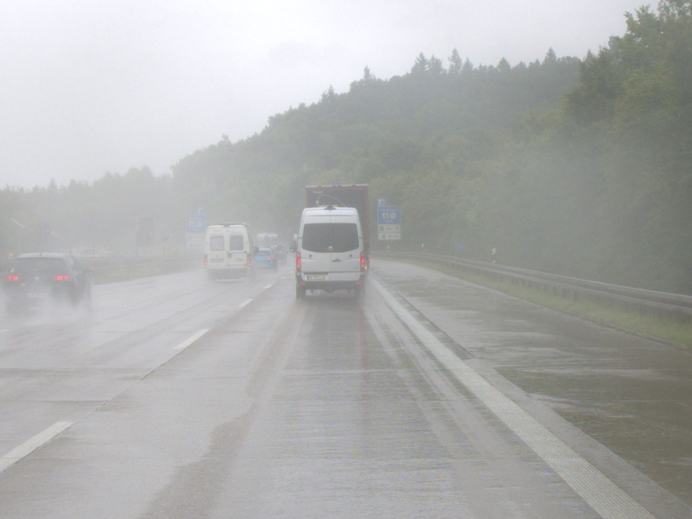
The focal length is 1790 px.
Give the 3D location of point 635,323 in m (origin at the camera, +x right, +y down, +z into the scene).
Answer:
(5.46, 1.19, 33.87)

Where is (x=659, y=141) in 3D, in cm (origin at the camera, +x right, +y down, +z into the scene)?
(1033, -386, 5912)

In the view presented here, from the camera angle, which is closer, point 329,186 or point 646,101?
point 646,101

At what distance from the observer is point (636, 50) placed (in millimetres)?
71687

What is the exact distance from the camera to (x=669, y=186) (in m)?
54.1

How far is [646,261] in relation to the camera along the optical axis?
5861 cm

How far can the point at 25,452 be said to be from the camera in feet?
43.2

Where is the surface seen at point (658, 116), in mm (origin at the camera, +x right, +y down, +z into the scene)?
(9447, -4280, 54284)

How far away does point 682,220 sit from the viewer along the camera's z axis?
53248mm

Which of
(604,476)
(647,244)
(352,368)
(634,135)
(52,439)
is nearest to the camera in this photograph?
(604,476)

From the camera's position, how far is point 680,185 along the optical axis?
171ft

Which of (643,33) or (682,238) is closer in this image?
(682,238)

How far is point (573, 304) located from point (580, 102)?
119 feet

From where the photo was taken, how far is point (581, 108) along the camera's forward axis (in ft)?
255

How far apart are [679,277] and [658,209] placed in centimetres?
1308

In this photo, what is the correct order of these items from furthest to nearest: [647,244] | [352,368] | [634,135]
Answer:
[634,135] > [647,244] > [352,368]

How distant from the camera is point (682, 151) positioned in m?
52.8

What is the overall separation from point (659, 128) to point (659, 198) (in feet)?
7.97

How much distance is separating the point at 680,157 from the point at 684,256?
5092 millimetres

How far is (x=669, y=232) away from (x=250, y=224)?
2417cm

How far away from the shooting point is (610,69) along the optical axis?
71.3 m

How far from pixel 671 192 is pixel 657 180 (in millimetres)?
3632

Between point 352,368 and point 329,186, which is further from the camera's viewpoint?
point 329,186
